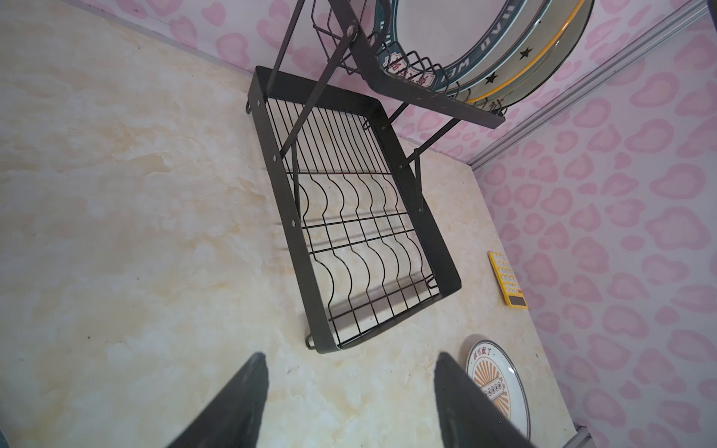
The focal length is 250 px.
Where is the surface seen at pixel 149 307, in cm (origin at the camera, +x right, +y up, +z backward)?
(-20.8, -8.1, -26.0)

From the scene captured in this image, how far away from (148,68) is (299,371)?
45.5cm

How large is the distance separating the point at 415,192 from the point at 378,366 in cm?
30.0

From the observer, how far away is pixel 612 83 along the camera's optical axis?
62.3 centimetres

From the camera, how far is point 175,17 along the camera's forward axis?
0.408m

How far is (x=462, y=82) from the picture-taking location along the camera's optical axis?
0.883ft

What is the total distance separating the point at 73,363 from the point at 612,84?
1.079 meters

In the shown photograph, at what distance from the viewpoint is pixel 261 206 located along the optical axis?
0.375 m

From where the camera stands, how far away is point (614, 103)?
62.0cm

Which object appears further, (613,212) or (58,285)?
(613,212)

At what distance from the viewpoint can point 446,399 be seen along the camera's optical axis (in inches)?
3.20

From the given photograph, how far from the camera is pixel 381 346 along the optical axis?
15.27 inches

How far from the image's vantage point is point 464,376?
78mm

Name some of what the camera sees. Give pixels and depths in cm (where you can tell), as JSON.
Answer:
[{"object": "orange-sunburst plate", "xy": [500, 383], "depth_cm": 50.2}, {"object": "yellow calculator", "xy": [506, 279], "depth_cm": 65.3}, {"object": "black wire dish rack", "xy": [286, 217]}]

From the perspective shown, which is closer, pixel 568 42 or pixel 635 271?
pixel 568 42

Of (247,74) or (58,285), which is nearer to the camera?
(58,285)

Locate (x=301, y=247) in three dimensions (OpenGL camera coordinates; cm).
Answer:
(-6.0, -2.7, -31.3)

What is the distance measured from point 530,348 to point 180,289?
0.743 m
